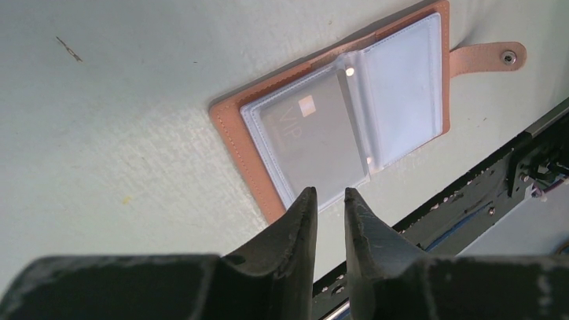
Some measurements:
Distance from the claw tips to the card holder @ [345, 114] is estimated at 2.8 inches.
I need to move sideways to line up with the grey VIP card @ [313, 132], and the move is 0.4 inches left.
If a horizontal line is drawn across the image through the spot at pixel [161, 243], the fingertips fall above it.
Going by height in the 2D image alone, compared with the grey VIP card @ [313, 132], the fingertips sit lower.
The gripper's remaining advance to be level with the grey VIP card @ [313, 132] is 2.2 inches.
